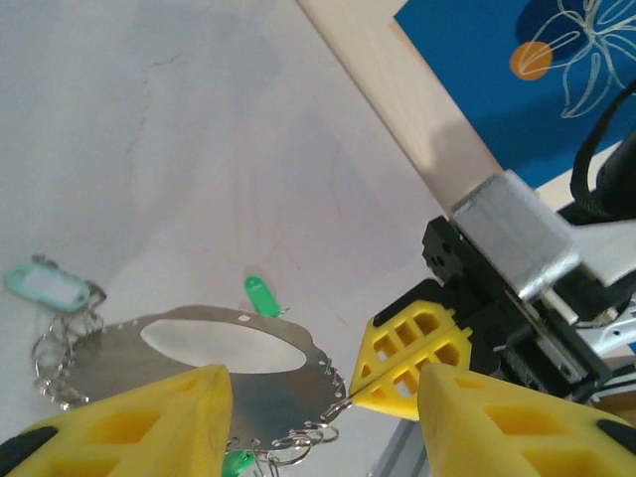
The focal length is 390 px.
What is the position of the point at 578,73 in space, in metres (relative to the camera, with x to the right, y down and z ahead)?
(0.414, -0.263, 0.616)

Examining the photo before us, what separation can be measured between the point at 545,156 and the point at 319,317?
1.723 feet

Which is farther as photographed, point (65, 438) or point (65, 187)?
point (65, 187)

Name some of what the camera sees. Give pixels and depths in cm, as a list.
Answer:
- teal tag (40, 283): 25.5 cm
- green tag (261, 295): 36.8 cm

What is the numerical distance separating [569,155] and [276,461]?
65.8 centimetres

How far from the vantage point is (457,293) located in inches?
7.40

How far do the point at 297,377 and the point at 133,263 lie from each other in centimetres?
17.2

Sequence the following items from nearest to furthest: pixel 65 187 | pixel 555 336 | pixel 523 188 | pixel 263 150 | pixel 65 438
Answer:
pixel 65 438 → pixel 523 188 → pixel 555 336 → pixel 65 187 → pixel 263 150

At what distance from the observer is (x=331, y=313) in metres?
0.42

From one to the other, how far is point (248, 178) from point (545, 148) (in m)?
0.53

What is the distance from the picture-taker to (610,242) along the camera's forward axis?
12.1 cm

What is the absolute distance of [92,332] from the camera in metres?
0.26

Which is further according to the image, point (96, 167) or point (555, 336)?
point (96, 167)

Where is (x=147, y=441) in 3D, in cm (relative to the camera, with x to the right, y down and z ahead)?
(-2.7, 3.2, 6.1)

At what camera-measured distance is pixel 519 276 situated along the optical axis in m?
0.12

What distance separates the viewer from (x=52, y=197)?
28.8 centimetres

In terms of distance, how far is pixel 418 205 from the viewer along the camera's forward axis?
0.70 meters

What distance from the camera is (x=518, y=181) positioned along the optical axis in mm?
136
